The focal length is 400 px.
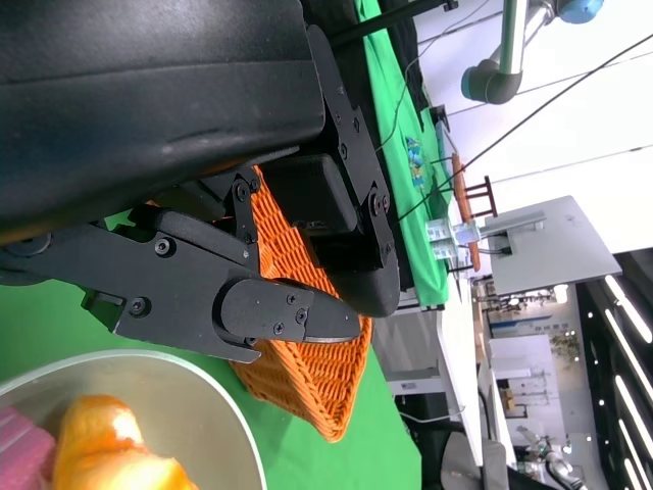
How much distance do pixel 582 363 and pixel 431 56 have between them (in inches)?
157.73

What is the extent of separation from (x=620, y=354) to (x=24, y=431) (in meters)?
5.24

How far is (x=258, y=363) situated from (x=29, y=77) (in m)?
0.31

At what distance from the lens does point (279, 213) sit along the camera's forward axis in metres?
0.44

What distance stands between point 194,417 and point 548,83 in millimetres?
1906

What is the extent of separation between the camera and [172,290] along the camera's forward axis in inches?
3.23

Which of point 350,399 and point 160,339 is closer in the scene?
point 160,339

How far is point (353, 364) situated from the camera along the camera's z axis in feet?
1.38

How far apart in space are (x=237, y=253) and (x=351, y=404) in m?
0.32

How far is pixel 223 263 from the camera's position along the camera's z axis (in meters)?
0.09

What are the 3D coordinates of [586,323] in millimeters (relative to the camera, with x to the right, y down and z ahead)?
(2692, 817, 4203)

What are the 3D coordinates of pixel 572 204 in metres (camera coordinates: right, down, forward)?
(0.865, -0.150, 1.428)

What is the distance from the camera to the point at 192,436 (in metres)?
0.24

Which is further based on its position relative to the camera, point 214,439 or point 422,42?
point 422,42

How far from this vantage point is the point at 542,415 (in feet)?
15.07

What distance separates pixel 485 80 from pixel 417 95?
0.29 m

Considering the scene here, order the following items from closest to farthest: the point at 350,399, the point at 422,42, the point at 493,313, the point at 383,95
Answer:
the point at 350,399, the point at 383,95, the point at 422,42, the point at 493,313

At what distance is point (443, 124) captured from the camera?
1621 mm

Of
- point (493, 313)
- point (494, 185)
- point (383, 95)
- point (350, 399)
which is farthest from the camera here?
point (493, 313)

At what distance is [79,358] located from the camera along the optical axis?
0.572 feet

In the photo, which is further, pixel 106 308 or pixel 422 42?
pixel 422 42

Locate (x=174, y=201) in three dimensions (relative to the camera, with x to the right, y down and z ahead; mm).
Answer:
(-42, -12, 105)

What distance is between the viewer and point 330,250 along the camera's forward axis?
0.14 metres
